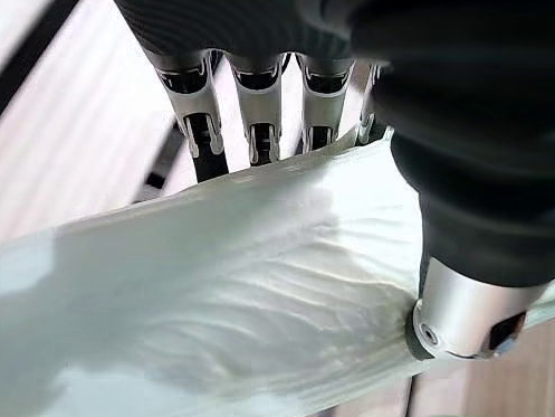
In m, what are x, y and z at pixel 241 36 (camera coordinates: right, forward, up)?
(-0.008, 0.080, 0.037)

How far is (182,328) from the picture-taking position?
0.109m

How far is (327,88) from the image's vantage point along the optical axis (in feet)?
0.418

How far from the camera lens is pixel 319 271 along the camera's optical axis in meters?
0.120

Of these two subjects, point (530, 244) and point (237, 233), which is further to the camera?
point (237, 233)

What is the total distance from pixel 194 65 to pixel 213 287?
0.068 metres

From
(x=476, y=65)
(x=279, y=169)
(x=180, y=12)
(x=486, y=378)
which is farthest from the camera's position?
(x=486, y=378)

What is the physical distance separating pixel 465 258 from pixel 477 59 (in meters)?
0.034

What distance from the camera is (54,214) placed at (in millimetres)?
163

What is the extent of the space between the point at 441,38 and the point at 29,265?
0.438 ft

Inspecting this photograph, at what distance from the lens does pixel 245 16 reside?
0.073 metres

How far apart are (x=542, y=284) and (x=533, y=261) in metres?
0.015

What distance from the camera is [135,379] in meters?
0.111

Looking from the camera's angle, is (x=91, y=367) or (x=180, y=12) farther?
(x=91, y=367)

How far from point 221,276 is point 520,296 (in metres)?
0.081

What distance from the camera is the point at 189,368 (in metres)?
0.108

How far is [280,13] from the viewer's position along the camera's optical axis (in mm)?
70

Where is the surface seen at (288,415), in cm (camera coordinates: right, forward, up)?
(0.3, 9.0, -5.5)

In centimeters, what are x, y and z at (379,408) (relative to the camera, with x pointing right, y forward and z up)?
(6.7, 22.1, -13.3)

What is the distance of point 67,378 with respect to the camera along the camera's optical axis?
0.114m

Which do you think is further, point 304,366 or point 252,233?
point 252,233

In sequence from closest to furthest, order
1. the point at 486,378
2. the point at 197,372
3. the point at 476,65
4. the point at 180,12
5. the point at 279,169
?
the point at 476,65 < the point at 180,12 < the point at 197,372 < the point at 279,169 < the point at 486,378

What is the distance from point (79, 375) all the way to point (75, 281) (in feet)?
0.102
